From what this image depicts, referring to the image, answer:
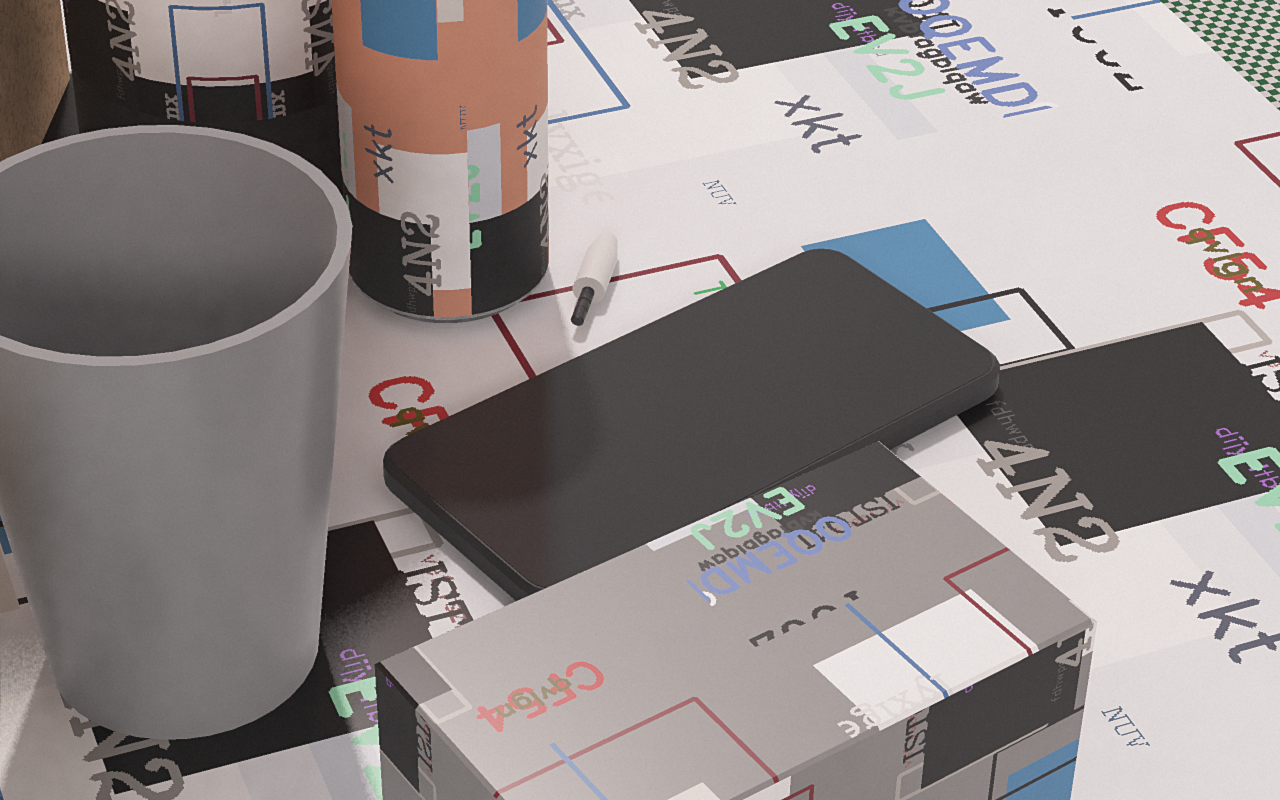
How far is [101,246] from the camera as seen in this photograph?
23.82 inches

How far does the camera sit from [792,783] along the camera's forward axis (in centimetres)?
50.0

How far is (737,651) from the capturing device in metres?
0.523

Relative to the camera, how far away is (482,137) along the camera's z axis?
693 mm

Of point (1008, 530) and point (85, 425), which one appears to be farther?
point (1008, 530)

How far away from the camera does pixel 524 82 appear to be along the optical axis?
27.27 inches

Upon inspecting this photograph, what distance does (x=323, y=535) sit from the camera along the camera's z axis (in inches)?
23.73

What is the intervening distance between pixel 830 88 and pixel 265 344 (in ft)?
1.052

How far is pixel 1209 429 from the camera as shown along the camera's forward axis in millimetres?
698

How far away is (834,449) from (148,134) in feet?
0.604

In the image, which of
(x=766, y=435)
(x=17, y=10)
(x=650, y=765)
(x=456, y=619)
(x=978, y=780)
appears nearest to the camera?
(x=650, y=765)

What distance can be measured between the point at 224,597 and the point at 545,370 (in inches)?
6.08

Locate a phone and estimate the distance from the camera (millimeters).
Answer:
[686,419], 685 millimeters

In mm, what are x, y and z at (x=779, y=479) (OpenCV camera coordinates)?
(33, 19, 667)

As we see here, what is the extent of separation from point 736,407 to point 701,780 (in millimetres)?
204

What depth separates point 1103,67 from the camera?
836 millimetres

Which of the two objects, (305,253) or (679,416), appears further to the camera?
(679,416)

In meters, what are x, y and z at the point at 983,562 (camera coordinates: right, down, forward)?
(0.066, 0.031, 0.544)
